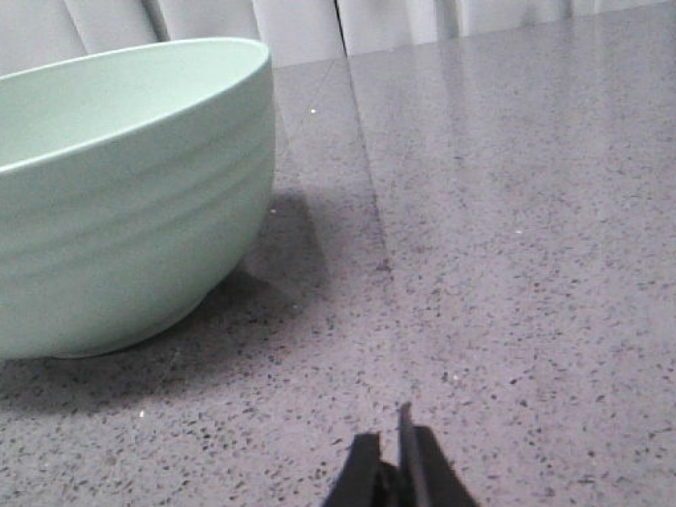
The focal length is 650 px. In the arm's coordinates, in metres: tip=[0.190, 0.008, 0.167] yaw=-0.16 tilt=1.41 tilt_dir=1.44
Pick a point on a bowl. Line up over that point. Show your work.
Bowl: pixel (96, 185)
Where the gripper would land: below the image
Error right in the image ≈ -0.087 m
Error up in the image ≈ 0.108 m
Image right, in the arm's axes = (cos(yaw), sin(yaw)) = (cos(-0.16), sin(-0.16)) = (0.987, -0.159)
Image up, in the arm's axes = (-sin(yaw), cos(yaw)) = (0.159, 0.987)
Move = error right × image right + error up × image up = -0.087 × (0.987, -0.159) + 0.108 × (0.159, 0.987) = (-0.069, 0.120) m
Target = tip + move = (0.190, 0.008) + (-0.069, 0.120) = (0.121, 0.128) m
Length of the move = √((-0.069)² + 0.120²) = 0.138 m
Lined up before moving (within 0.02 m)? 0.138 ≥ 0.02, so no
